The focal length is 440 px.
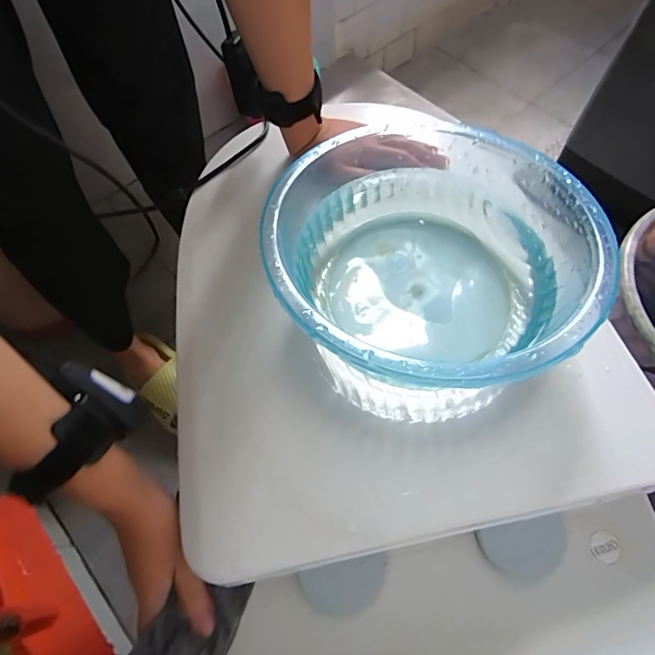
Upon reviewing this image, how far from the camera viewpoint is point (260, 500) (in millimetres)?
293

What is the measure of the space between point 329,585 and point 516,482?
15.2cm

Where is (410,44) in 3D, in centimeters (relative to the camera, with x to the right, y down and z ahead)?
(27.4, -93.8, 147.4)

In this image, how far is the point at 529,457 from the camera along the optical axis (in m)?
0.31

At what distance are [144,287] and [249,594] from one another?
0.66m

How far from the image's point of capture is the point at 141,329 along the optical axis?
2.683 feet

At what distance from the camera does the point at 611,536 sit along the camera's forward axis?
0.34 m

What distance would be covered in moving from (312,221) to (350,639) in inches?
12.70

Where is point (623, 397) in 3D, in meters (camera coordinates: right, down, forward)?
(0.224, 0.053, 0.336)

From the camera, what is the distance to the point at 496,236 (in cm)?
37.8

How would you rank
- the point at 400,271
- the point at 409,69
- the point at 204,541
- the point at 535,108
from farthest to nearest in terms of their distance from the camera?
1. the point at 409,69
2. the point at 535,108
3. the point at 400,271
4. the point at 204,541

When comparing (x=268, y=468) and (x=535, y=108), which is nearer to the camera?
(x=268, y=468)

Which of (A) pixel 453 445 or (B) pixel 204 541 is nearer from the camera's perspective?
(B) pixel 204 541

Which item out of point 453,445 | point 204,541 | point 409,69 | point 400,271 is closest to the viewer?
point 204,541

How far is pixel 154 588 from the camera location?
0.990ft

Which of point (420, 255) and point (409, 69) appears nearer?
point (420, 255)

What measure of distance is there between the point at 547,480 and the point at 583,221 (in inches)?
7.20

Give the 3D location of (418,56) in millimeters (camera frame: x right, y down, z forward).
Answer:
(309, -925, 1515)

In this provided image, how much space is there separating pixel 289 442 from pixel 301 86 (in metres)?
0.29

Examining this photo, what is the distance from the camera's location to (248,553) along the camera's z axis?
0.28 metres

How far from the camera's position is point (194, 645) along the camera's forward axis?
0.29 m

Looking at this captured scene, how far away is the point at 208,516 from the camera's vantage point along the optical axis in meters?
0.29

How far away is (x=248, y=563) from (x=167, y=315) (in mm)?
657
